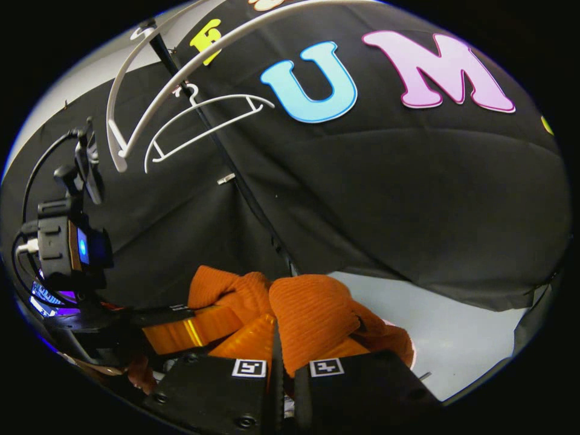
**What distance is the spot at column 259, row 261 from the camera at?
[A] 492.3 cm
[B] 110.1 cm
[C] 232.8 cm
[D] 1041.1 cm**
[B] 110.1 cm

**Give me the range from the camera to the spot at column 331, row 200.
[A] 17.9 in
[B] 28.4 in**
[B] 28.4 in

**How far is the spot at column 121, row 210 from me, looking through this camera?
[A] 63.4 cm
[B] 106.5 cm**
[A] 63.4 cm

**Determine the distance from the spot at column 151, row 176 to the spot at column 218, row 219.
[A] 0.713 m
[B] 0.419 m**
[B] 0.419 m

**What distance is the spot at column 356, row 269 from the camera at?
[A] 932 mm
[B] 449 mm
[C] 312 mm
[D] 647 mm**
[A] 932 mm

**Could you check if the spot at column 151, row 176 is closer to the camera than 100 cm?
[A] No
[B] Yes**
[B] Yes

